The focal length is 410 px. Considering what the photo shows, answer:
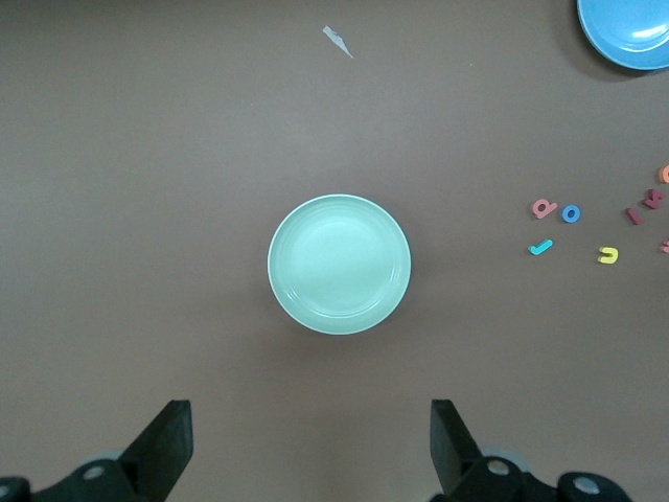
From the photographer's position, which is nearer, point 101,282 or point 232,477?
point 101,282

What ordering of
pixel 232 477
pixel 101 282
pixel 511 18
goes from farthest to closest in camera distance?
pixel 232 477 → pixel 101 282 → pixel 511 18

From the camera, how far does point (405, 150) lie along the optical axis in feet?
1.85

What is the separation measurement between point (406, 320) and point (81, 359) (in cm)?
49.0

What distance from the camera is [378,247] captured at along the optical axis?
576mm

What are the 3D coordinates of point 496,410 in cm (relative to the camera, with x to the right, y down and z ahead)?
(24.5, 23.9, 62.3)

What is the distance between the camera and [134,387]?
2.002ft

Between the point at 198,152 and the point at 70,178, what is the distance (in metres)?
0.18

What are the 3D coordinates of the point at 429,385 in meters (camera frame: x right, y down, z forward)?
(0.139, 0.198, 0.616)

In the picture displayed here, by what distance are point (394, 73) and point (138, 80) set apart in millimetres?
348

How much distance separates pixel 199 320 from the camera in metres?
0.60

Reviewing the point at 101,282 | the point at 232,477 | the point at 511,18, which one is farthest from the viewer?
the point at 232,477

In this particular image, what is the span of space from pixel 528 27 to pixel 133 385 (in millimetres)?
762

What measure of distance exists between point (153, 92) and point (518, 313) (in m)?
0.61

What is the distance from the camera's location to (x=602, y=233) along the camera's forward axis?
585 millimetres

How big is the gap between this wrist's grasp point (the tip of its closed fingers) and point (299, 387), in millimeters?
472

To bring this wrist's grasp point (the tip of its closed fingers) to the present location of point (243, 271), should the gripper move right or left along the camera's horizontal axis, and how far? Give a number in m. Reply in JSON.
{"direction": "left", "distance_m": 0.126}

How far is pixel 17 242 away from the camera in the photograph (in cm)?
57.5

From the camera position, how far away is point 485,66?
0.55 m

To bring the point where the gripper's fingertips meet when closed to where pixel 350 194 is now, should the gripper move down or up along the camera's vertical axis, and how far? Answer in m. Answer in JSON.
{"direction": "up", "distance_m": 0.149}

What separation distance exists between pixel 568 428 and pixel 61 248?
2.659 feet

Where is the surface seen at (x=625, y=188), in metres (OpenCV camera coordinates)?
(0.413, -0.096, 0.575)

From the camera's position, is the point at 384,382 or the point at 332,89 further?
the point at 384,382

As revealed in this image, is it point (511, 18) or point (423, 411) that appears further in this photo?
point (423, 411)

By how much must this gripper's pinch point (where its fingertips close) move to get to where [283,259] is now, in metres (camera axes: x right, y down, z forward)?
(-0.066, -0.056, 0.407)

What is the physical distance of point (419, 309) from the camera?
1.961ft

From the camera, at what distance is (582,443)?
63.3cm
